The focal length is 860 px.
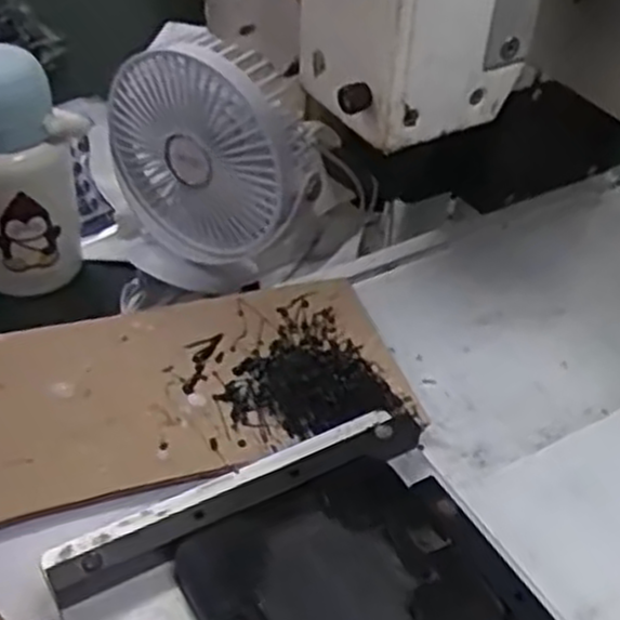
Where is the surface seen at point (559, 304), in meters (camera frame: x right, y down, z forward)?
(0.138, -0.003, 0.484)

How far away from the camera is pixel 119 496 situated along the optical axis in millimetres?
368

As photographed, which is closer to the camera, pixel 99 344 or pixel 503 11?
pixel 503 11

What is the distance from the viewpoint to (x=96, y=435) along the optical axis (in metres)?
0.397

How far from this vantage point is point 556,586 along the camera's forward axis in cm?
32.4

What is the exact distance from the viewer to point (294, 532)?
310 millimetres

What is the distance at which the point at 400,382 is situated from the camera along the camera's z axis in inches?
16.64

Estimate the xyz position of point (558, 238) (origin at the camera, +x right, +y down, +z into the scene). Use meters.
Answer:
(0.151, -0.043, 0.535)

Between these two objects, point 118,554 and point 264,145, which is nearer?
point 118,554

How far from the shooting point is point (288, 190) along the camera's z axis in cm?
57.1

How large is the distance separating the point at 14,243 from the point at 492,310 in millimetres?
364

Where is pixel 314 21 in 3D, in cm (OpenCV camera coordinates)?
(0.1, -9.7, 29.5)

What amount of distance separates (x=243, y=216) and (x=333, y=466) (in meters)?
0.317

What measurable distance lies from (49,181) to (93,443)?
28.5 cm

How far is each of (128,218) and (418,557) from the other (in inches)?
19.60

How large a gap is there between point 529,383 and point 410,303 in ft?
0.254

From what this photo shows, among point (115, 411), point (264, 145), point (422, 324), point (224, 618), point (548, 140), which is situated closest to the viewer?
point (224, 618)

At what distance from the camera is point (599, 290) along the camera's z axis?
0.502 m

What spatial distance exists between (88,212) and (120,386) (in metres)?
0.391

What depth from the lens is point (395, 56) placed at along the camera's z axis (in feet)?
0.876

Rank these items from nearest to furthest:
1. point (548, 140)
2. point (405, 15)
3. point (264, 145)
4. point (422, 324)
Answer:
1. point (405, 15)
2. point (422, 324)
3. point (264, 145)
4. point (548, 140)

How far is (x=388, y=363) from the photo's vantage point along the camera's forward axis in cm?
43.3

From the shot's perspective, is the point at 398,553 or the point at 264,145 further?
the point at 264,145
